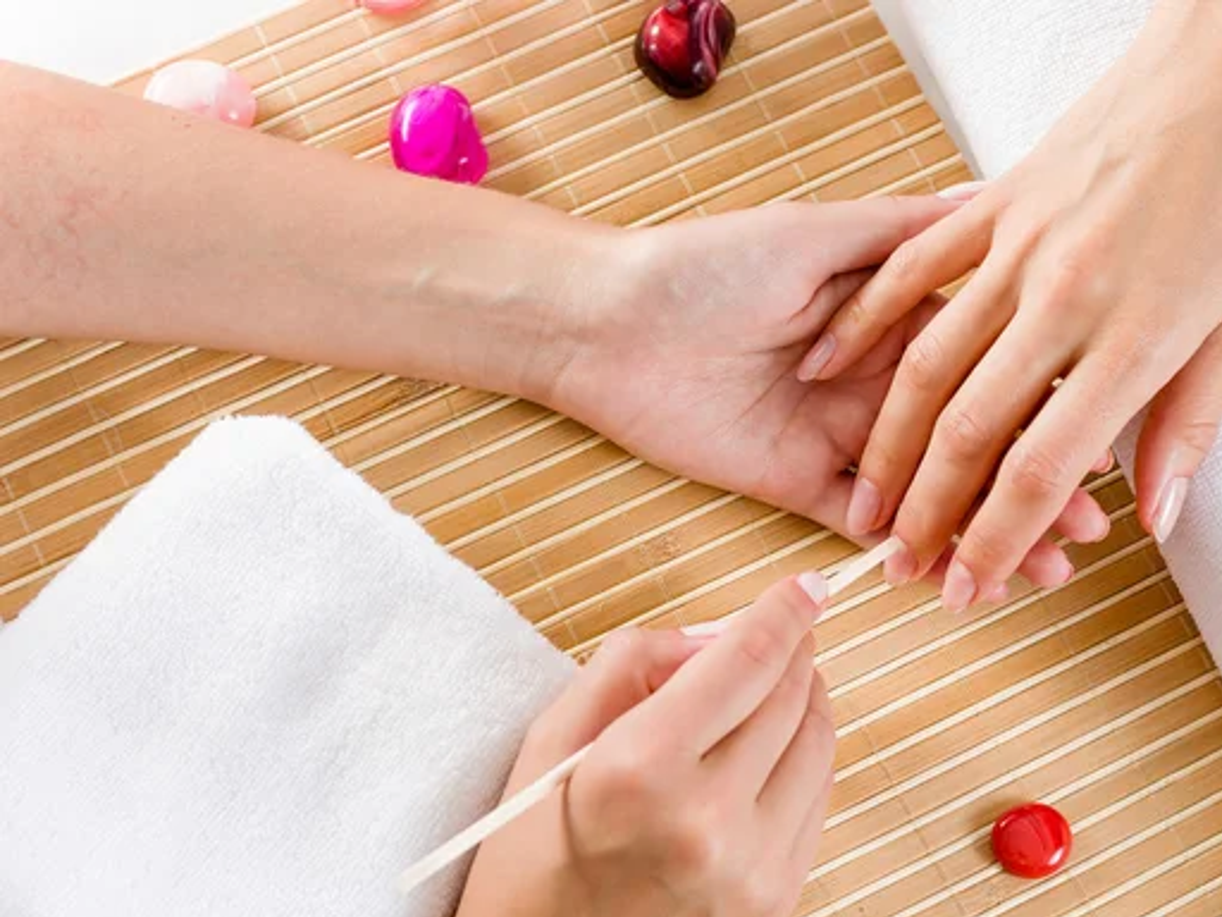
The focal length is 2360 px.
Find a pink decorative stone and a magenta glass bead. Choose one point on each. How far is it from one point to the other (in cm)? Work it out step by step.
Pink decorative stone: at (204, 91), depth ~ 70.6 cm
Magenta glass bead: at (437, 137), depth ~ 70.1 cm
Difference across the image ~ 7.2 cm
Depth difference = 70.6 - 70.1 = 0.5 cm
Straight-line distance = sqrt(difference across the image**2 + depth difference**2) = sqrt(7.2**2 + 0.5**2) = 7.2 cm
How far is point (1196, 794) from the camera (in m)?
0.690
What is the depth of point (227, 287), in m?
0.689
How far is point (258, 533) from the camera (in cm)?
64.4
